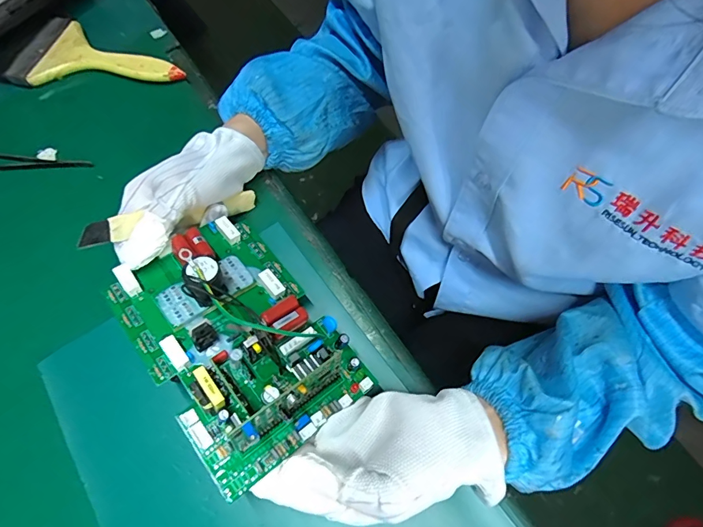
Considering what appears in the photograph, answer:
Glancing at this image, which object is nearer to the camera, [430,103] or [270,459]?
[270,459]

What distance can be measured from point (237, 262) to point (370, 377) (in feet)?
0.427

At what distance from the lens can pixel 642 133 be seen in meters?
0.211

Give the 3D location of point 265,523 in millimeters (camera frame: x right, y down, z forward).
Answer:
(-57, 173, 280)

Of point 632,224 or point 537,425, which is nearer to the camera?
point 632,224

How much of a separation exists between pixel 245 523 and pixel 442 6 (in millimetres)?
351

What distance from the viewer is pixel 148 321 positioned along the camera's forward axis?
28.8 centimetres

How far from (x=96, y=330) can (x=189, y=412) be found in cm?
12.8

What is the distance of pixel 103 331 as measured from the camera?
12.95 inches

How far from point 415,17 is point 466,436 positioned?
259 mm

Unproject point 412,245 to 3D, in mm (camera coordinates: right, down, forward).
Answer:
(64, -19, 440)

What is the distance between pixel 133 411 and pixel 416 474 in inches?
8.10

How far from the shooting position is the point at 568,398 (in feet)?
0.838

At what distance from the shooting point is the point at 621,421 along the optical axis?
10.72 inches

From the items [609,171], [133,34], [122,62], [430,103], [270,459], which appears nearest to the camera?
[609,171]

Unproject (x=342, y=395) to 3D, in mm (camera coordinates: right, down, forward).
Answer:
(-6, 89, 284)

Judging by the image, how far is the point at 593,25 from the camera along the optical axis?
0.196 m

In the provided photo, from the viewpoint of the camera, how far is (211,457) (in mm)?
252

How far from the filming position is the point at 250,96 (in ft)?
1.169

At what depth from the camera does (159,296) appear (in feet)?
0.961

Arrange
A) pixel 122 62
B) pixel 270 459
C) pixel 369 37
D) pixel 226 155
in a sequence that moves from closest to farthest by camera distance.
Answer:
pixel 270 459 < pixel 226 155 < pixel 369 37 < pixel 122 62

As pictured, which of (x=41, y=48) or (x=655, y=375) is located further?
(x=41, y=48)

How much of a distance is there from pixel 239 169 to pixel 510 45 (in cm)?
21.8
